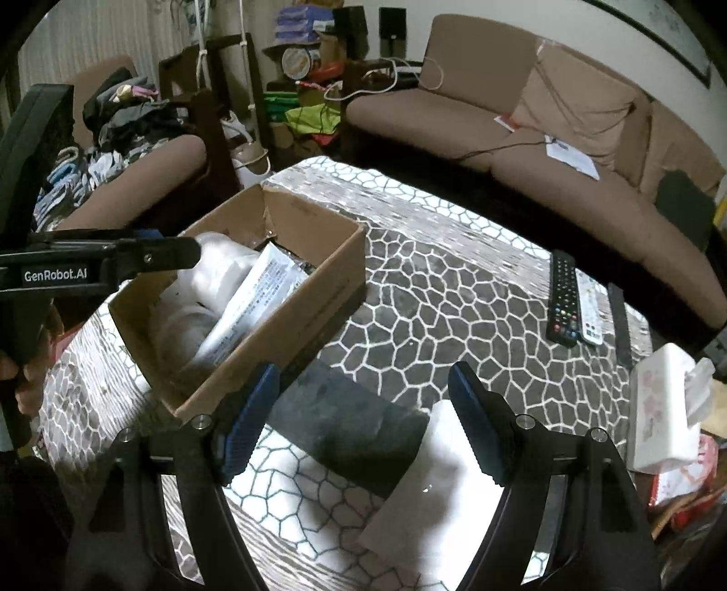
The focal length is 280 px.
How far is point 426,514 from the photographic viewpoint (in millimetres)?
198

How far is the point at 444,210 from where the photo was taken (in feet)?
1.540

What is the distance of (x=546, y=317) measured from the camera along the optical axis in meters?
0.335

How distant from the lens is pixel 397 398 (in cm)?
27.4

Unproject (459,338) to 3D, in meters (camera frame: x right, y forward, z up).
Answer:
(0.116, 0.318, -0.053)

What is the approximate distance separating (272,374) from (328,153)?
1376 mm

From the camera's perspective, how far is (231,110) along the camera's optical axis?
1157mm

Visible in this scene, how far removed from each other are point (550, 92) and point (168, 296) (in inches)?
55.64

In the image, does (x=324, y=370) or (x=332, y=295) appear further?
(x=324, y=370)

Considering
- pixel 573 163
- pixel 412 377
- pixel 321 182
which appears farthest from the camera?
pixel 573 163

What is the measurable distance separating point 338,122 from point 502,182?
0.842 meters

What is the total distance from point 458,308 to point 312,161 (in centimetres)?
45.9

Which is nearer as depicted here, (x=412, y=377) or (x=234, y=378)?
(x=234, y=378)

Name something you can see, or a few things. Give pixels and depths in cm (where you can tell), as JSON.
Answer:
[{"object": "white packet", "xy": [455, 459], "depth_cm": 23.1}, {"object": "dark mat", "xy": [346, 428], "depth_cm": 25.5}, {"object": "tissue box", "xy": [664, 405]}, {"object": "brown sofa", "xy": [545, 150], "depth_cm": 70.1}]

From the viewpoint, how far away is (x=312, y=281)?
221 mm

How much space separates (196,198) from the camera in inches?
32.32

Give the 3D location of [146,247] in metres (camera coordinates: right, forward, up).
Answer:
(-0.109, 0.110, 0.023)

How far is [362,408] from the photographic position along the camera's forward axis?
26.8 cm
